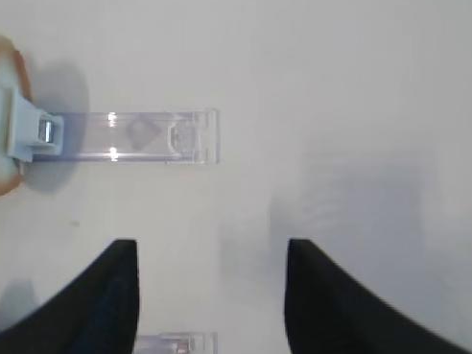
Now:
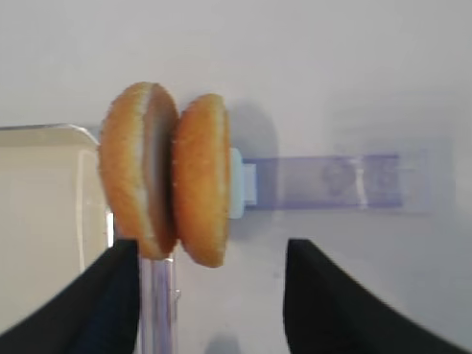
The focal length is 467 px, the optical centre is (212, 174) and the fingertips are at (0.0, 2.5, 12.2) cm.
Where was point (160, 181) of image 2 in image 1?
out of view
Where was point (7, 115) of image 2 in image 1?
out of view
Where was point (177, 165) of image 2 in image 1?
out of view
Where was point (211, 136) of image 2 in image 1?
out of view
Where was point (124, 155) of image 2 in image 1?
out of view
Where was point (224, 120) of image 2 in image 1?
out of view
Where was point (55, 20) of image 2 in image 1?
out of view
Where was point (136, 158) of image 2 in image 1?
out of view
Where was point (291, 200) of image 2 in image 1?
[94, 151]
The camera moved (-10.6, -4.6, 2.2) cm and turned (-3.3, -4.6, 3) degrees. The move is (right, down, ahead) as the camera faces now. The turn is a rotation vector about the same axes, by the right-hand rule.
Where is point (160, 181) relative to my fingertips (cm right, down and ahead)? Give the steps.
Match in image 1: out of view, so can't triangulate
Depth by eye ≈ 22.6 cm
Right of the camera = (x − centre x) × depth ÷ focal length = (160 − 212) × 22.6 ÷ 467 = -2.5 cm
Down from the camera = (y − centre y) × depth ÷ focal length = (181 − 174) × 22.6 ÷ 467 = 0.3 cm
From the fingertips = (right, down, depth) − fingertips = (-2.5, 0.3, 22.6) − (0.0, 2.5, 12.2) = (-2.5, -2.2, 10.4) cm
Between the fingers? no
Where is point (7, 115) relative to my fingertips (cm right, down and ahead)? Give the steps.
Match in image 1: out of view, so can't triangulate
Depth by eye ≈ 33.1 cm
Right of the camera = (x − centre x) × depth ÷ focal length = (7 − 212) × 33.1 ÷ 467 = -14.5 cm
Down from the camera = (y − centre y) × depth ÷ focal length = (115 − 174) × 33.1 ÷ 467 = -4.2 cm
From the fingertips = (right, down, depth) − fingertips = (-14.5, -4.2, 33.1) − (0.0, 2.5, 12.2) = (-14.5, -6.7, 20.9) cm
Between the fingers? no
